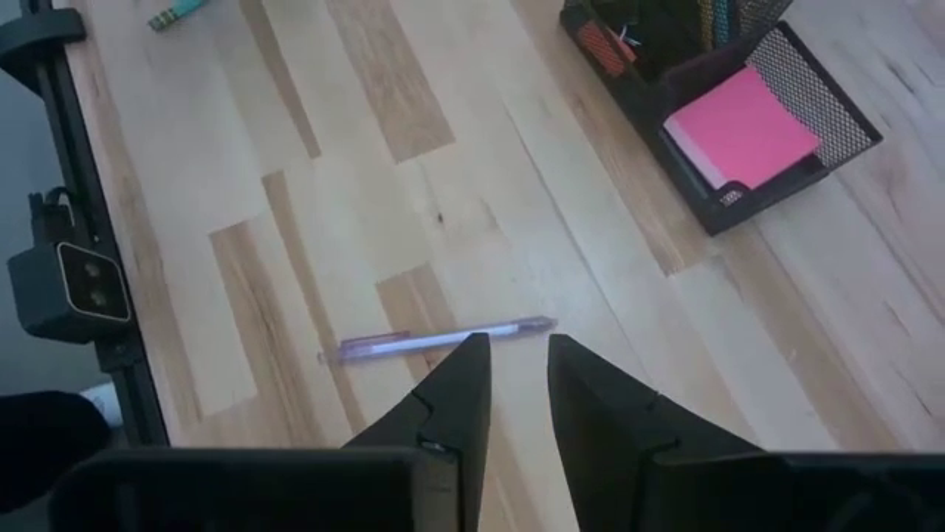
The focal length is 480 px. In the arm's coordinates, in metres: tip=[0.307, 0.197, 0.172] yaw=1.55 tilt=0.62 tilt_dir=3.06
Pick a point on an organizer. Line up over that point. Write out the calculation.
Organizer: pixel (677, 50)
Spot straight below the gripper: (479, 379)
Gap right in the image ≈ 0.142 m
Gap up in the image ≈ 0.229 m
Image right, in the arm's axes = (cos(yaw), sin(yaw)) = (cos(1.55), sin(1.55)) = (0.021, 1.000)
Image up, in the arm's axes = (-sin(yaw), cos(yaw)) = (-1.000, 0.021)
Move = gap right × image right + gap up × image up = 0.142 × (0.021, 1.000) + 0.229 × (-1.000, 0.021) = (-0.226, 0.147) m
Goal = tip + move = (0.307, 0.197) + (-0.226, 0.147) = (0.081, 0.344) m
Distance to move = √((-0.226)² + 0.147²) = 0.270 m
Already lined up (within 0.02 m)? 0.270 ≥ 0.02, so no
